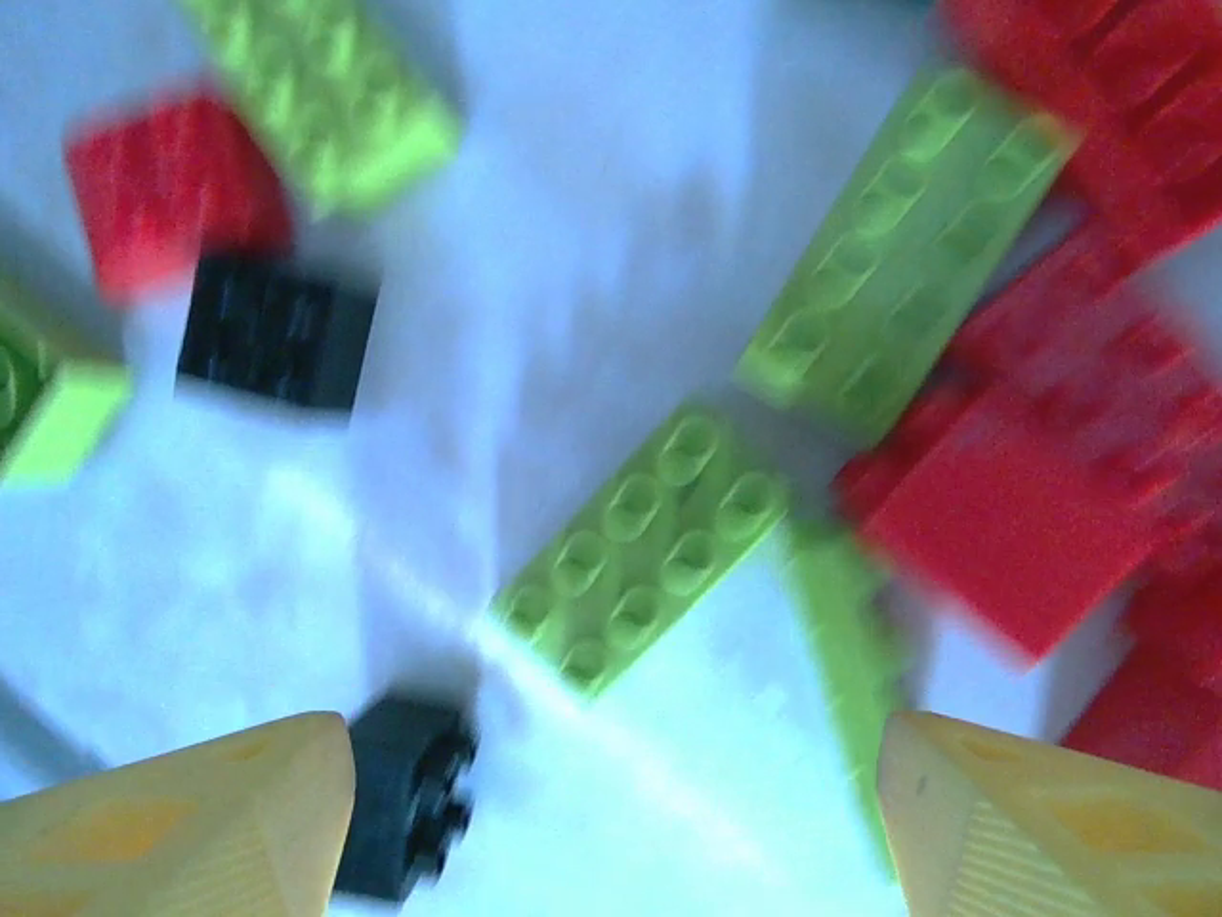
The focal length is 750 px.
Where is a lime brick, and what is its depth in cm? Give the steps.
Location: (961, 163)
Endpoints: (810, 409), (1004, 95)
Apparent size = sqrt((1004 - 810)^2 + (409 - 95)^2) = 369 px
Actual size ≈ 6.5 cm
Depth = focal length * actual size / apparent size = 750 * 6.5 / 369 = 13.2 cm
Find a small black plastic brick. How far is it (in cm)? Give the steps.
Location: (277, 333)
Endpoints: (262, 393), (290, 266)
Apparent size = sqrt((290 - 262)^2 + (393 - 266)^2) = 130 px
Actual size ≈ 2.7 cm
Depth = focal length * actual size / apparent size = 750 * 2.7 / 130 = 15.6 cm
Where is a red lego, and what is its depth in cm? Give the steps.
Location: (176, 182)
Endpoints: (82, 219), (266, 161)
Apparent size = sqrt((266 - 82)^2 + (219 - 161)^2) = 193 px
Actual size ≈ 4.2 cm
Depth = focal length * actual size / apparent size = 750 * 4.2 / 193 = 16.3 cm
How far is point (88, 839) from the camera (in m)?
0.067
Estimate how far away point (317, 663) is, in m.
0.178
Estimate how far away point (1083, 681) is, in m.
0.156
